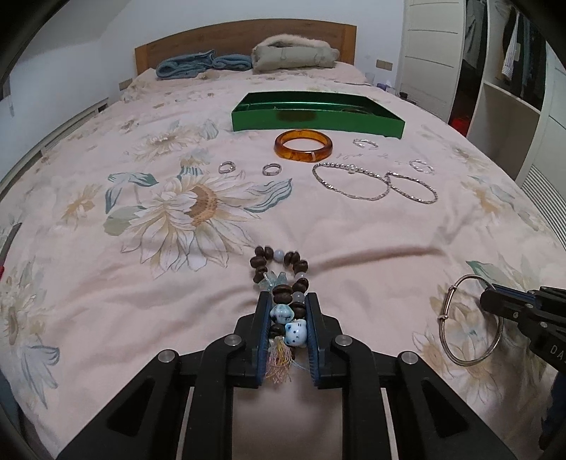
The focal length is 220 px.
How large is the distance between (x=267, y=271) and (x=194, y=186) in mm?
127

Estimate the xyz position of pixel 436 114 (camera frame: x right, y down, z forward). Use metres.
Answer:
(1.125, -0.880, 1.152)

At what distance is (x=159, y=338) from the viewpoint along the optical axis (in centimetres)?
10.9

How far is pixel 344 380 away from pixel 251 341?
37 millimetres

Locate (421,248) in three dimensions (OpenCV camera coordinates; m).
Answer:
(0.119, 0.015, 0.161)

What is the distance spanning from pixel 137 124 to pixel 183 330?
0.608 meters

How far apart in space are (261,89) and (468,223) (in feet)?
2.390

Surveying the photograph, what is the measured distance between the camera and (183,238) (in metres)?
0.159

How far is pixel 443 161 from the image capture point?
0.278m

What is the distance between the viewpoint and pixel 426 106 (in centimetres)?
123.4

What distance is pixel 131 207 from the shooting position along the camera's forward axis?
188 mm

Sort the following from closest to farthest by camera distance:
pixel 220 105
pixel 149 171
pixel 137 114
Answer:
pixel 149 171
pixel 220 105
pixel 137 114

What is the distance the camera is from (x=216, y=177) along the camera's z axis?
0.725 feet

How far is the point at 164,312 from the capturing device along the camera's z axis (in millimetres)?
120

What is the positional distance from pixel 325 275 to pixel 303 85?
82.4 centimetres

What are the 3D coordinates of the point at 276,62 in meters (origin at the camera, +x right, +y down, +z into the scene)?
(-0.043, -1.009, 1.033)

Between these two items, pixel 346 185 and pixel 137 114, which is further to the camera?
pixel 137 114

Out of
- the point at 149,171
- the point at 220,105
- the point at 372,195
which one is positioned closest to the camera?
the point at 372,195

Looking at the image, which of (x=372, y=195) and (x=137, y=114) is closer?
(x=372, y=195)

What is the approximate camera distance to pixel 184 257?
14.8cm

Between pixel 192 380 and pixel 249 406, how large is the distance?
0.169ft

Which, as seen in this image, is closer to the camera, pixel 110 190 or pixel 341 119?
pixel 110 190

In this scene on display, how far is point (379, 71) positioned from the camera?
1449 mm
